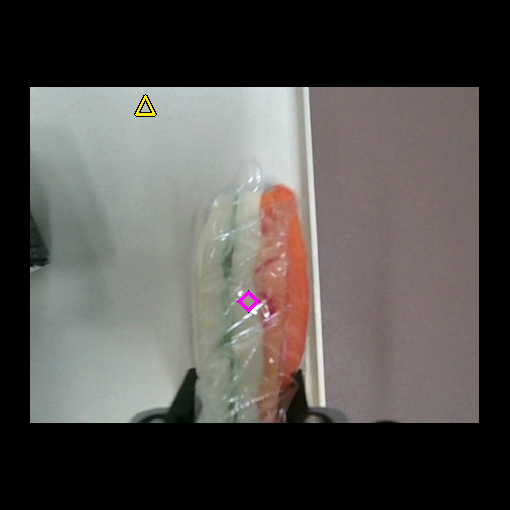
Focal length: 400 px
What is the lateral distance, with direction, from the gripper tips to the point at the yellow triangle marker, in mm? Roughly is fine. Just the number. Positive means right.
-58
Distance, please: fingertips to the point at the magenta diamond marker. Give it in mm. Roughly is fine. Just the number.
36
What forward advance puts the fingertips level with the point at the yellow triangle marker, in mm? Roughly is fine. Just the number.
70
